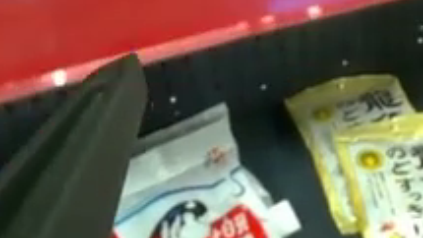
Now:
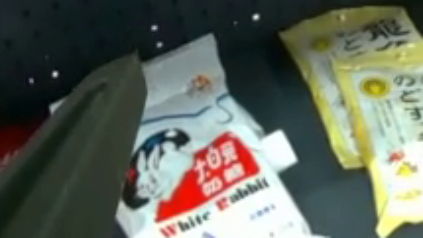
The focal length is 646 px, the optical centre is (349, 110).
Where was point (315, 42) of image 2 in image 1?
[317, 111]
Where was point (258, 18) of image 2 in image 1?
[266, 88]
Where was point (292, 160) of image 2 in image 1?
[296, 226]
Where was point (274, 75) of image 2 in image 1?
[279, 141]
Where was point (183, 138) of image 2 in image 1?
[201, 209]
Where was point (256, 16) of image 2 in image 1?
[264, 86]
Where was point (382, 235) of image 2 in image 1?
out of view
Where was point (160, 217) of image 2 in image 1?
out of view
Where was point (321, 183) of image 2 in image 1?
out of view
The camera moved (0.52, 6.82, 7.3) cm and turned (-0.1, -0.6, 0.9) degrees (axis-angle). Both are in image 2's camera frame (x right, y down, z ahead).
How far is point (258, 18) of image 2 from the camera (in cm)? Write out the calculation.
Same point in image 1: (266, 88)
Lens distortion: small
Without the rotation = (266, 88) rotated by (0.1, 0.6, -0.9) degrees = (273, 88)
Parallax in y = 88 - 18 = 70 px
Pixels from centre = 88 - 110 = -22 px
Depth = (focal length * move down - pixels from centre * move ahead) / parallax = (646 * 6.82 - (-22) * 7.3) / 70 = (4405.72 - (-160.6)) / 70 = 4566.32 / 70 = 65.2 cm
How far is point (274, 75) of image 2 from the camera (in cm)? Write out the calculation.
Same point in image 1: (279, 141)
Lens distortion: small
Without the rotation = (279, 141) rotated by (0.1, 0.6, -0.9) degrees = (286, 141)
Parallax in y = 141 - 75 = 66 px
Pixels from centre = 141 - 110 = 31 px
Depth = (focal length * move down - pixels from centre * move ahead) / parallax = (646 * 6.82 - 31 * 7.3) / 66 = (4405.72 - 226.3) / 66 = 4179.42 / 66 = 63.3 cm
